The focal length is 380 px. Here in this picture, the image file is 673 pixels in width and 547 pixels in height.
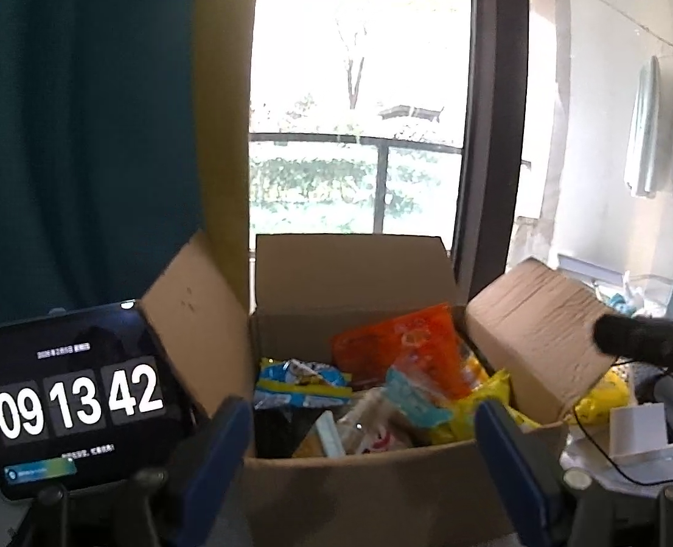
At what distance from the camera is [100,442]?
0.292 meters

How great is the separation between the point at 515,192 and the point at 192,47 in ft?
1.508

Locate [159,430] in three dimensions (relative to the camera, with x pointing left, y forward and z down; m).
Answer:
(0.185, 0.327, 0.155)

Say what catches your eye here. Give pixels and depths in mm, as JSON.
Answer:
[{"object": "clock tablet", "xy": [70, 401], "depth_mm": 286}, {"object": "cardboard box", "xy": [362, 499], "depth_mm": 221}]

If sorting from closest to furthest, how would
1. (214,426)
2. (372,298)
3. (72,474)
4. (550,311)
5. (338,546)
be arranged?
(214,426) < (338,546) < (72,474) < (550,311) < (372,298)

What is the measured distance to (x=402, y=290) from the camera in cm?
47.4

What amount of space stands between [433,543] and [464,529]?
2.9 cm

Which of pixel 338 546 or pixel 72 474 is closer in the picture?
pixel 338 546

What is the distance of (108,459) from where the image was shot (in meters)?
0.291

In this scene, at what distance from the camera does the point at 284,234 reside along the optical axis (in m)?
0.482

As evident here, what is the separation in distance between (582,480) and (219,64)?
374 mm

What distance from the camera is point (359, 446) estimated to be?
28.5 centimetres

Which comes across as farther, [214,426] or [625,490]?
[625,490]

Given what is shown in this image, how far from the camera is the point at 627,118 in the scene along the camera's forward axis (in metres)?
1.306

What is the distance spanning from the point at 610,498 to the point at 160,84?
0.384 metres

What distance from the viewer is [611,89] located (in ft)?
4.196

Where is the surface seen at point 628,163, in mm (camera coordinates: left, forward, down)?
(-1349, 1302, -561)

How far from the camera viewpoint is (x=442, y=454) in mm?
228
